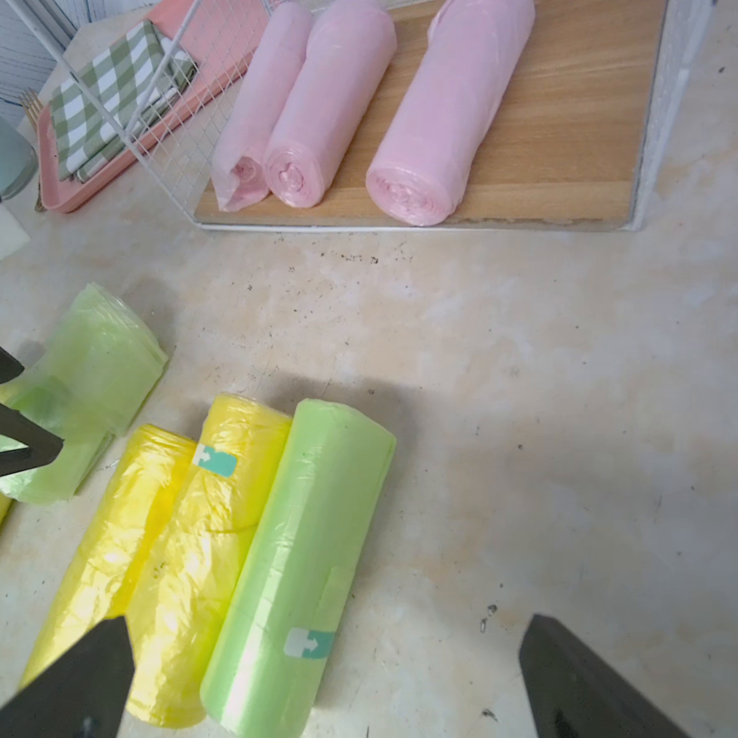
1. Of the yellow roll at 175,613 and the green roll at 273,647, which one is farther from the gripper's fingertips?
the yellow roll
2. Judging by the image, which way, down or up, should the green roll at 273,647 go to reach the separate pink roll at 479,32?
up
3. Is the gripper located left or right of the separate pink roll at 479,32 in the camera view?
left
